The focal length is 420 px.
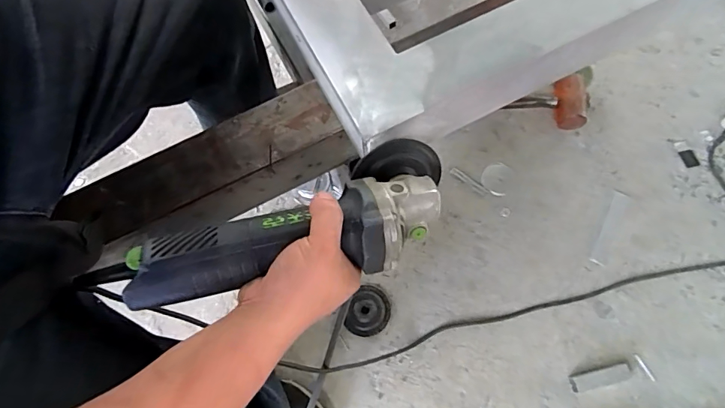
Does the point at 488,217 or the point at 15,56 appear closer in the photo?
the point at 15,56

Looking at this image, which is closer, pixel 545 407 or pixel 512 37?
pixel 512 37

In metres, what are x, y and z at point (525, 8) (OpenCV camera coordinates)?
(0.165, -0.197, 0.428)

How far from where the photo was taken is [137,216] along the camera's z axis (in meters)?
0.454

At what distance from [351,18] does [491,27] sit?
0.143m

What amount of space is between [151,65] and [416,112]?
0.296 m

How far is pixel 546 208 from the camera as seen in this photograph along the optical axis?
0.876 m

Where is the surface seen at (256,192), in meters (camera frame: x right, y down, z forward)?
(-0.124, -0.014, 0.496)

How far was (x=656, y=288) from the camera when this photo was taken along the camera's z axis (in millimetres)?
809

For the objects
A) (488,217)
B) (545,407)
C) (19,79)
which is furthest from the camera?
(488,217)

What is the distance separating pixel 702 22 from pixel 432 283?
0.937m

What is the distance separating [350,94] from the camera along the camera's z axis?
0.399 meters

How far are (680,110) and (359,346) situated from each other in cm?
87.6

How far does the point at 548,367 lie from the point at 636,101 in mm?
631

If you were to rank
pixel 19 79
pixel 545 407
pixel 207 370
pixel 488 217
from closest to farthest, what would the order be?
pixel 207 370, pixel 19 79, pixel 545 407, pixel 488 217

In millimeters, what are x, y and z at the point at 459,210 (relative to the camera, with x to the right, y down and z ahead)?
(202, 13, 880)

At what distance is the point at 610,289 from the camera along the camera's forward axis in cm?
81.2

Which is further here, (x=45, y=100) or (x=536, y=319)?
(x=536, y=319)

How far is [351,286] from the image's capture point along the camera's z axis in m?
0.357

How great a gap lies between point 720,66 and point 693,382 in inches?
28.86

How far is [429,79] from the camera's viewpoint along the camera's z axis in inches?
16.01

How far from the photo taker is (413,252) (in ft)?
2.800

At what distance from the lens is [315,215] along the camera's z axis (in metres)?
0.339
